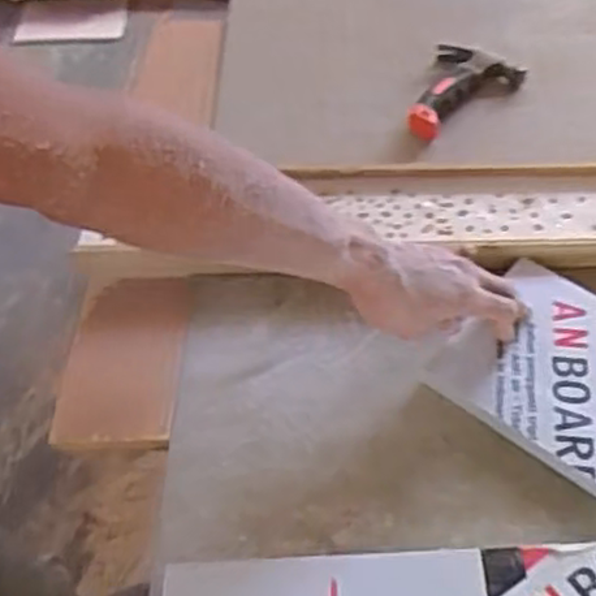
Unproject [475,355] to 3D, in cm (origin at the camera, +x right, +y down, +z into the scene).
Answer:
(14.5, 4.5, 71.4)

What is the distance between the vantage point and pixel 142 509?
1494mm

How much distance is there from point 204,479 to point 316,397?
0.347 ft

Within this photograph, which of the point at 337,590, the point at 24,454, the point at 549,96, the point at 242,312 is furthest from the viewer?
the point at 24,454

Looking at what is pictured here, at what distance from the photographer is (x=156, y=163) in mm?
460

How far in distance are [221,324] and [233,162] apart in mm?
285

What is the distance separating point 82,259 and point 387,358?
0.28 meters

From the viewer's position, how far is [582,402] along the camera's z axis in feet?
2.25

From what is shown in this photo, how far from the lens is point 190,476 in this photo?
26.75 inches

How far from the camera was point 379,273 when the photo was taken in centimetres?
62.2

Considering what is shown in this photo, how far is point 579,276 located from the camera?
779 mm

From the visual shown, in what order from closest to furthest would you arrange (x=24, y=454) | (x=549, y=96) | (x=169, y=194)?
(x=169, y=194), (x=549, y=96), (x=24, y=454)

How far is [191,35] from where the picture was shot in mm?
1063

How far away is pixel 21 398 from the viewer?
163.6 centimetres

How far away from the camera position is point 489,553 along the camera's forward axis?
0.60 metres

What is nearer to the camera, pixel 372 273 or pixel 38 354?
pixel 372 273

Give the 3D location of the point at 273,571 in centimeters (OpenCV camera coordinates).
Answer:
(-1.3, 17.3, 60.7)

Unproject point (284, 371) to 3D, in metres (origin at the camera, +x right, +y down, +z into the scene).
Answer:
(-0.009, 0.057, 0.744)

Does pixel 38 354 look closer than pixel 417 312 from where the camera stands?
No

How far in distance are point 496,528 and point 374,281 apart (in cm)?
20.3

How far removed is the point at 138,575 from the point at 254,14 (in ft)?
2.80

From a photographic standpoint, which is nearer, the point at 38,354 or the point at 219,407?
the point at 219,407

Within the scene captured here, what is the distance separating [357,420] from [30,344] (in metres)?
1.11
